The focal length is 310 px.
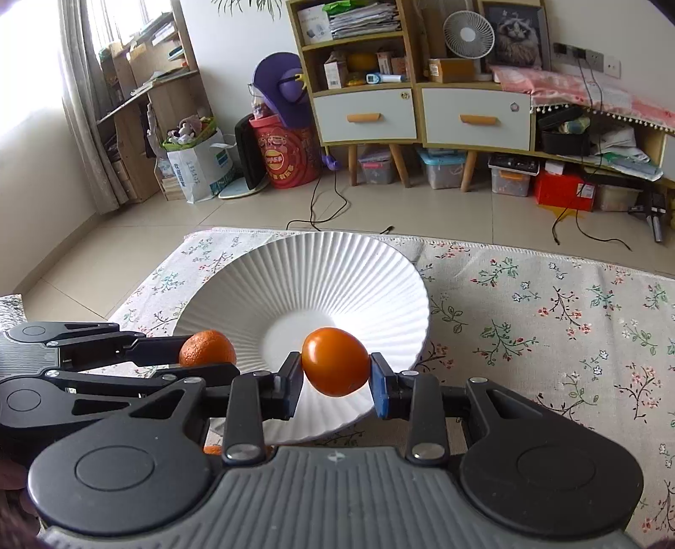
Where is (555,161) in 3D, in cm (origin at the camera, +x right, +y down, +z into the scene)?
(75.0, -42.3, 80.8)

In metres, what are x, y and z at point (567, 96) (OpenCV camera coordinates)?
(0.710, -0.582, 0.623)

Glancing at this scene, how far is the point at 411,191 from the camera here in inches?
43.99

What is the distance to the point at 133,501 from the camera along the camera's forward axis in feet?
0.112

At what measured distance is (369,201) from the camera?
3.653 ft

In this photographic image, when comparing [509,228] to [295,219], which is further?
[295,219]

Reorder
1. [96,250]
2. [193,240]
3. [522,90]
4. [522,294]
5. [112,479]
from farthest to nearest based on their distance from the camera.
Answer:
[96,250]
[522,90]
[193,240]
[522,294]
[112,479]

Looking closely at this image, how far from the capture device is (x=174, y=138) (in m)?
1.256

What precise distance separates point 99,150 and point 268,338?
219.8 cm

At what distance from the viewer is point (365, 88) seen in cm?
89.6

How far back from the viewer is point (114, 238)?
150.1 centimetres

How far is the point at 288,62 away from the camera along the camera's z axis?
102.8 centimetres

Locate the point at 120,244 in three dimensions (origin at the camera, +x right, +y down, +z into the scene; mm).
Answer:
(-1165, -231, 1411)

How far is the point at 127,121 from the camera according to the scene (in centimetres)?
153.0

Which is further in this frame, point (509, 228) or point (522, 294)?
point (509, 228)

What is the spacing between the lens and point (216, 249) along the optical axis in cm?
41.6

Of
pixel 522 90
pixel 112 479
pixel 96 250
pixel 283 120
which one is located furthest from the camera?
pixel 96 250

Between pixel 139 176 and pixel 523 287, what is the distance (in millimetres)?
2259

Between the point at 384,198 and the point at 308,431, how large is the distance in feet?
3.447

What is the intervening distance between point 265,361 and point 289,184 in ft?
3.949

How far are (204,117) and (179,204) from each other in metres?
0.507

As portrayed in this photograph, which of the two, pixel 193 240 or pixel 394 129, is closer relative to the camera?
pixel 193 240

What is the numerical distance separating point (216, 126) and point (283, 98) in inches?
21.75
